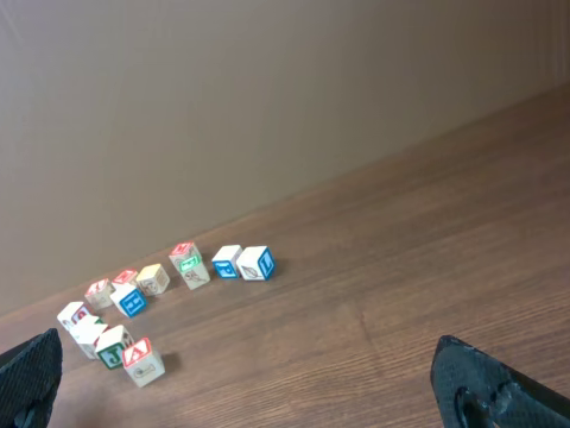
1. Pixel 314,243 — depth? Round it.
I'd say 0.49m.
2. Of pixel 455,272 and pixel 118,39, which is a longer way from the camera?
The farther one is pixel 118,39.
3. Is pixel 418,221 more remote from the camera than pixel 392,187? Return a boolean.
false
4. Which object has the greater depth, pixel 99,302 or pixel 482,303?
The farther one is pixel 99,302.
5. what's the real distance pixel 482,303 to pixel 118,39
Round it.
Close to 0.52m.
